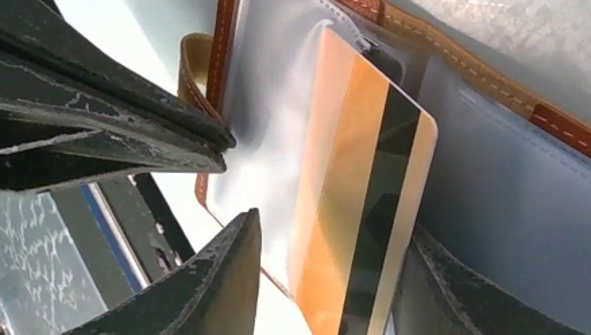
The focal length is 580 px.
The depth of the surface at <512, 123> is 112 millimetres.
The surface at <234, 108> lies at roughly 182 millimetres from the camera.
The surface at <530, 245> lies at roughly 113 millimetres from the camera.
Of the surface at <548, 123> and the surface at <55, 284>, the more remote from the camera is the surface at <55, 284>.
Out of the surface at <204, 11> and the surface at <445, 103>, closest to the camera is the surface at <445, 103>.
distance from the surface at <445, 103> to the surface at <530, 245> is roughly 34 millimetres
